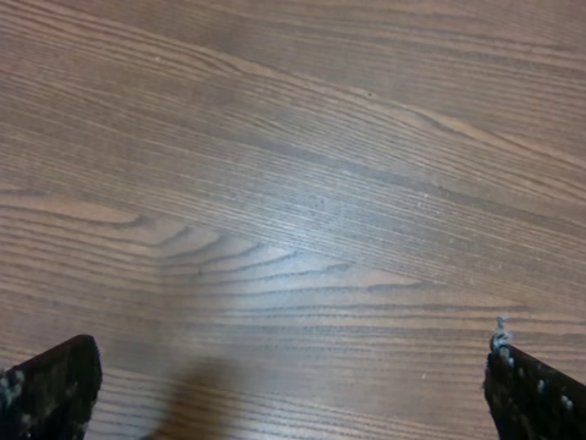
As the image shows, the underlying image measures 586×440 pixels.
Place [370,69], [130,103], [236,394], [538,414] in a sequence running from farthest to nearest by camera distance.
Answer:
[370,69]
[130,103]
[236,394]
[538,414]

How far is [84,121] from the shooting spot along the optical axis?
334 millimetres

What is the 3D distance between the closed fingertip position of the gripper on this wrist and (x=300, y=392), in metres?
0.258

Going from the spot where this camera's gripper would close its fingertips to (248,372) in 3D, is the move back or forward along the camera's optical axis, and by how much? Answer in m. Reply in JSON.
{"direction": "forward", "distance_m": 0.229}

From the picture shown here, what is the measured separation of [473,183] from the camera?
1.246 feet

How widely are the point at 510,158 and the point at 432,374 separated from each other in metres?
0.223

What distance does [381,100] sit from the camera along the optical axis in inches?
14.86

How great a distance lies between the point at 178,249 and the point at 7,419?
0.268 meters

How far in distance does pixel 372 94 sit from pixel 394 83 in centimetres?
2.6

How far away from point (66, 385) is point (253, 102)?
1.017 feet

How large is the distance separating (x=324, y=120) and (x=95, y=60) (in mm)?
205

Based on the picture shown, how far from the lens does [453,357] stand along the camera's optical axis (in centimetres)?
35.2

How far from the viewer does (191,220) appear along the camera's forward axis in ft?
1.099

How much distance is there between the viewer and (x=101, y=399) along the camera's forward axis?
1.003 ft

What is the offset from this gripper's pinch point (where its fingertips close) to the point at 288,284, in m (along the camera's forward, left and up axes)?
(0.245, 0.004, -0.021)

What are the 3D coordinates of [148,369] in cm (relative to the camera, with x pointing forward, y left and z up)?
(31.4, 11.4, -11.8)

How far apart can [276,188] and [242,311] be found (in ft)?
0.355

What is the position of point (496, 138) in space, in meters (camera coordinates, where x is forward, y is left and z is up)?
(0.391, -0.203, 0.081)

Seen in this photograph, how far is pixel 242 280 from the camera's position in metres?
0.334

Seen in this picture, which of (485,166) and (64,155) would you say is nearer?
(64,155)

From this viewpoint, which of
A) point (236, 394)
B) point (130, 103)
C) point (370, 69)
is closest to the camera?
point (236, 394)

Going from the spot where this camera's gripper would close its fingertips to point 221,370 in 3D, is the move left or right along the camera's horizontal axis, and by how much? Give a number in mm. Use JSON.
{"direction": "left", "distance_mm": 58}

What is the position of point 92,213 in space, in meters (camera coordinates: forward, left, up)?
(0.324, 0.163, 0.005)

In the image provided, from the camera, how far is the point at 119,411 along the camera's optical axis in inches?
12.06

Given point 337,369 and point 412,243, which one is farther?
point 412,243

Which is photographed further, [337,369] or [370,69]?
[370,69]

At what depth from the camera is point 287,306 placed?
337 mm
